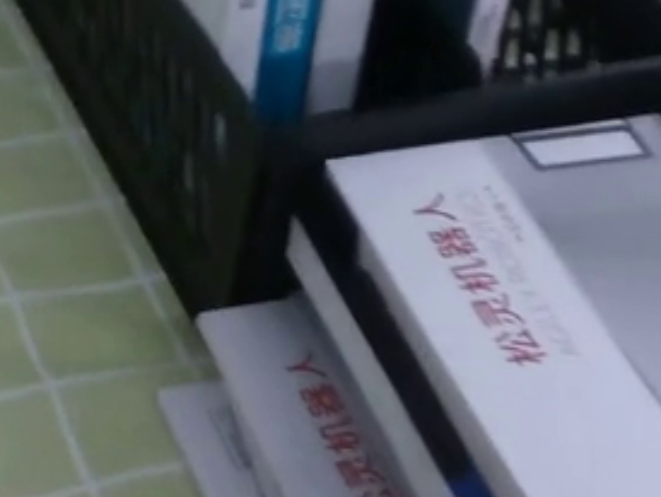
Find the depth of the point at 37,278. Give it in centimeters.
About 51.1cm from the camera.
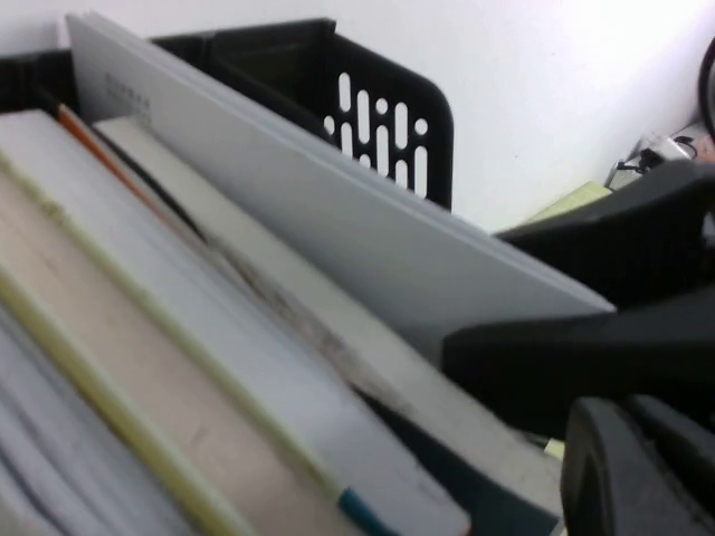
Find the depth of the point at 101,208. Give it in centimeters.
About 17.2cm from the camera.
